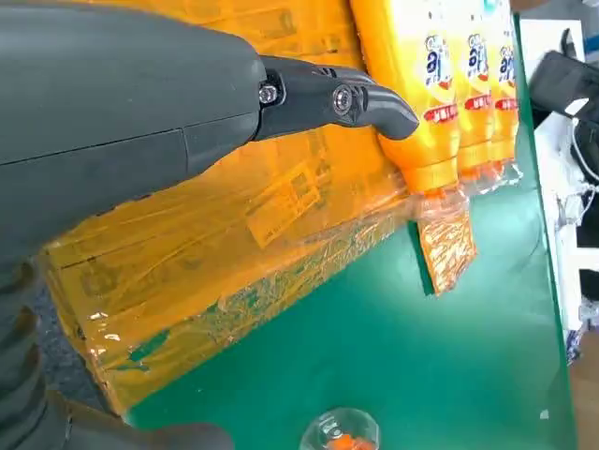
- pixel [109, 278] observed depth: 0.228 m
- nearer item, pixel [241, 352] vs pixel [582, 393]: Pixel [241, 352]
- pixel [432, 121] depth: 0.361 m
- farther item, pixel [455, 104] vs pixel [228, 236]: Pixel [455, 104]
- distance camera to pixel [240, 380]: 0.287 m
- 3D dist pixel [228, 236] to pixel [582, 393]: 0.914 m
